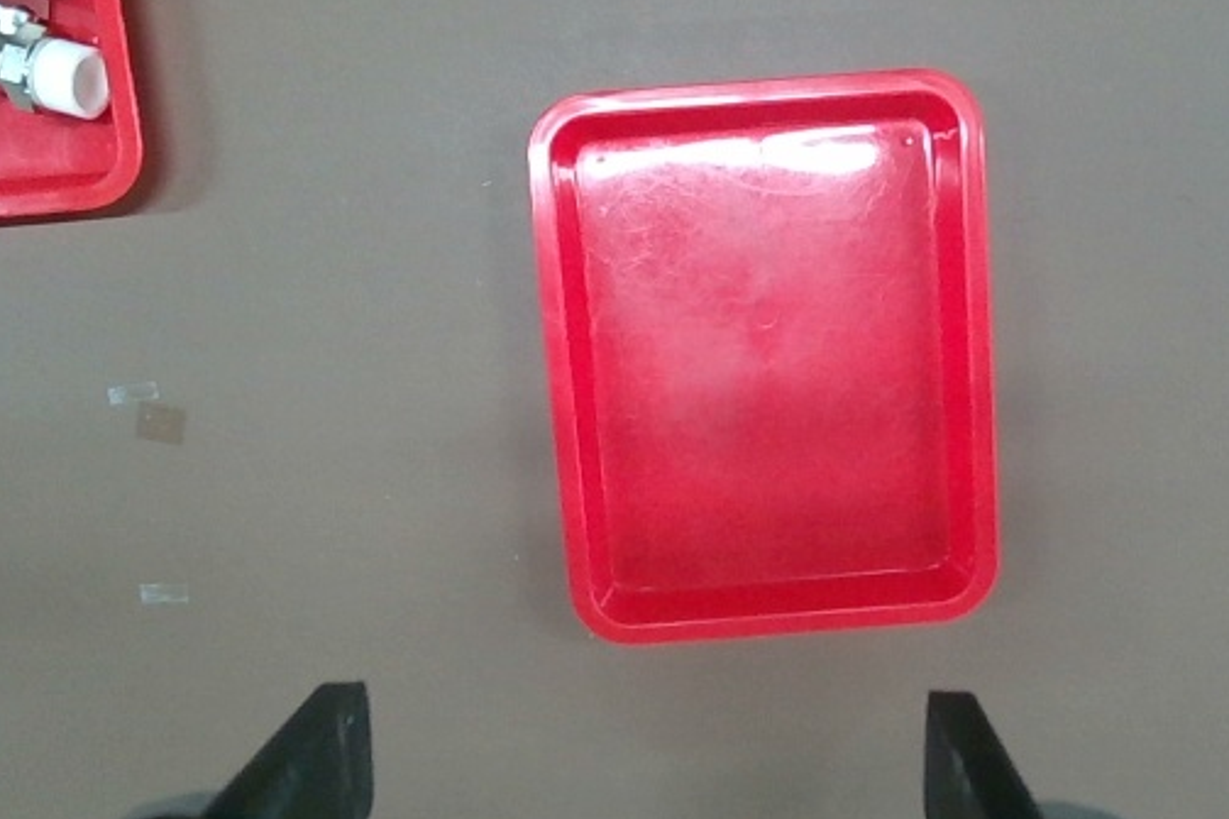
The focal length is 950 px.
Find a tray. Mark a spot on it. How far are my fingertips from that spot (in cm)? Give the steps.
Where the fingertips would meet: pixel (657, 710), depth: about 16.4 cm
Tray: pixel (765, 306), depth: about 58.5 cm
Ahead = object depth - fingertip depth = 58.5 - 16.4 = 42.1 cm
Right of the fingertips: about 3.9 cm
Down from the fingertips: about -9.6 cm
Straight-line distance = sqrt(ahead^2 + right^2 + down^2) = sqrt(42.1^2 + 3.9^2 + (-9.6)^2) = 43.4 cm
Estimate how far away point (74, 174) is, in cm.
56.3
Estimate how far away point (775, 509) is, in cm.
60.1
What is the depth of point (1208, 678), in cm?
62.2
